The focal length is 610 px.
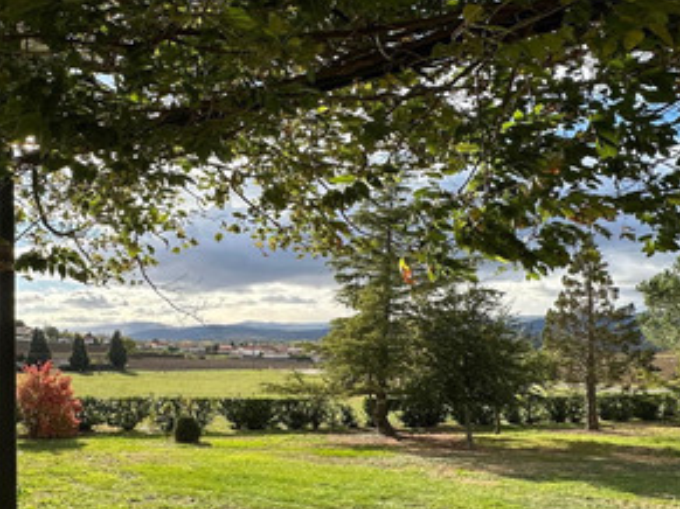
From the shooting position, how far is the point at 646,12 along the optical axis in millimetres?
1201

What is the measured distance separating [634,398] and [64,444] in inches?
952

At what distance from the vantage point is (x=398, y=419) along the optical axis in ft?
85.3

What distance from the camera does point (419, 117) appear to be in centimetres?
224

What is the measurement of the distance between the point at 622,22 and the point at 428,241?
1624mm

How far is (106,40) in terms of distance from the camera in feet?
4.39

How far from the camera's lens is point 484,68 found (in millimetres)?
2038

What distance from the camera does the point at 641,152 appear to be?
2433mm

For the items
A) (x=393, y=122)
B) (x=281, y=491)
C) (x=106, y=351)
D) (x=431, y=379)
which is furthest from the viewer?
(x=106, y=351)

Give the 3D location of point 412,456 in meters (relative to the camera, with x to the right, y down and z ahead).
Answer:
(1.68, 5.37, 16.31)

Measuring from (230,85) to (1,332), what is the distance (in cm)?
189

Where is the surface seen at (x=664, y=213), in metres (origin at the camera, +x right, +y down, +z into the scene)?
(1.07, -0.12, 2.48)

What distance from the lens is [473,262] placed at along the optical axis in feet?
9.65

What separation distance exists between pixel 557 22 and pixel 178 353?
33566 mm

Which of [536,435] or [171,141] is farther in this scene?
[536,435]

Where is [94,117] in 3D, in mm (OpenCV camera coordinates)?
(-667, -364, 1567)

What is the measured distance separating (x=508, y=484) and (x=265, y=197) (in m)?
11.6

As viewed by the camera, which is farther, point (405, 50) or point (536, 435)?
point (536, 435)

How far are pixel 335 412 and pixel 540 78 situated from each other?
78.2ft

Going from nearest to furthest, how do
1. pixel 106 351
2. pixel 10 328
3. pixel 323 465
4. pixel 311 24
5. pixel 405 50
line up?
pixel 311 24
pixel 405 50
pixel 10 328
pixel 323 465
pixel 106 351

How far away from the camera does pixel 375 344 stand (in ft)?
65.4

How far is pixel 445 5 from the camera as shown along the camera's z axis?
1.99m

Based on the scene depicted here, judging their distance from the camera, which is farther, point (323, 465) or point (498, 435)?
point (498, 435)
